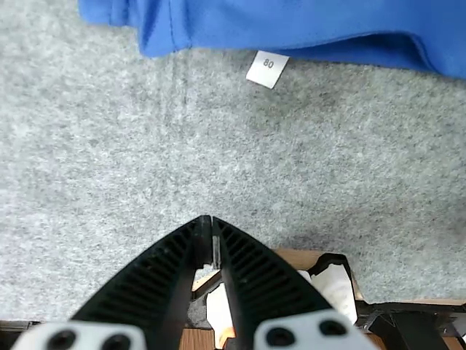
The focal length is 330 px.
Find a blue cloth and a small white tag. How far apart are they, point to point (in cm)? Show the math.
Blue cloth: at (416, 34), depth ≈ 12.9 cm
Small white tag: at (266, 69), depth ≈ 15.0 cm
Gap across the image ≈ 5.6 cm
Depth gap = 15.0 - 12.9 = 2.1 cm
Total distance = √(gap across the image² + depth gap²) = √(5.6² + 2.1²) = 6.0 cm
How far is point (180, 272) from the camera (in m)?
0.099
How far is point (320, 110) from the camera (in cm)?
16.4
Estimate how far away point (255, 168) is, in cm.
18.0
